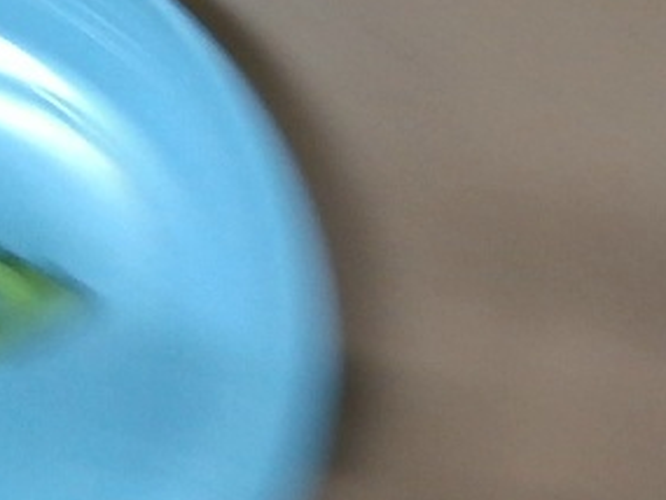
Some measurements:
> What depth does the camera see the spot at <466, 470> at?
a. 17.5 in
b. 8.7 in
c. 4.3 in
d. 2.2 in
b.
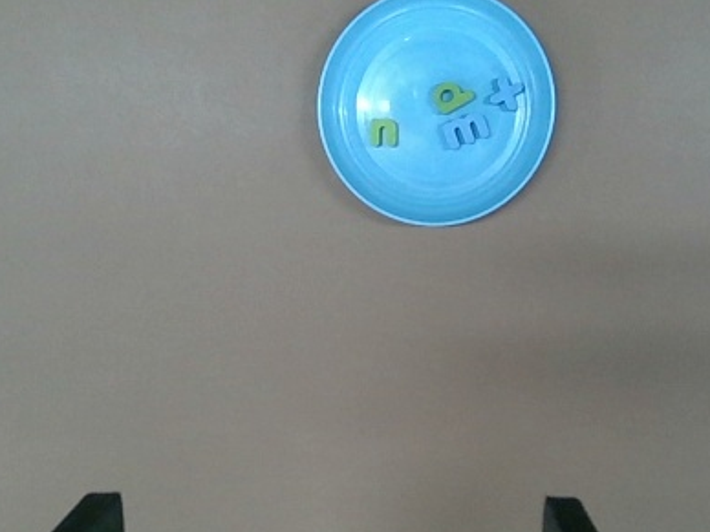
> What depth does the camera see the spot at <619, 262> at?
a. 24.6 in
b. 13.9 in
a.
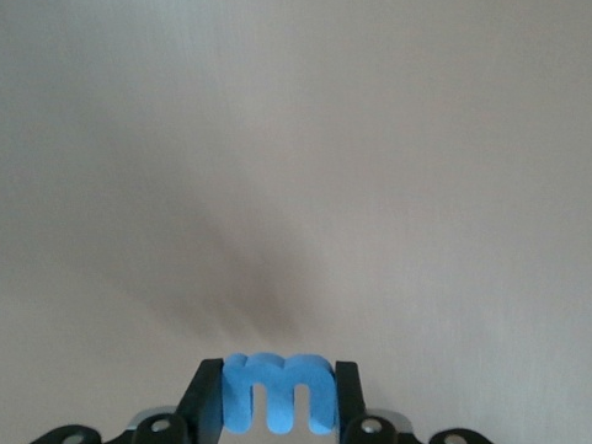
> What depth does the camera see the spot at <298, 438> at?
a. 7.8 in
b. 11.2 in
a.
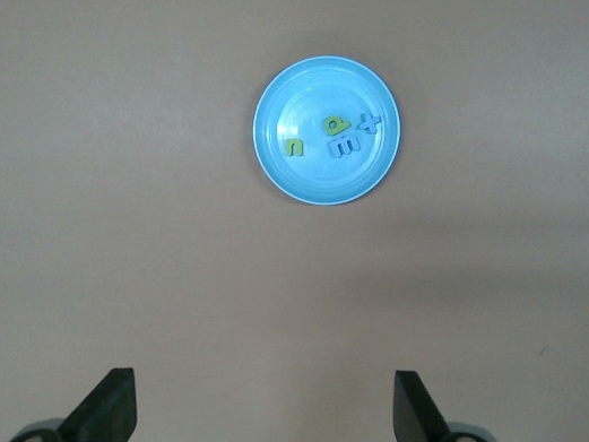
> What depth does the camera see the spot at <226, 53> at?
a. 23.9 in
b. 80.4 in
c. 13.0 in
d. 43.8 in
a.
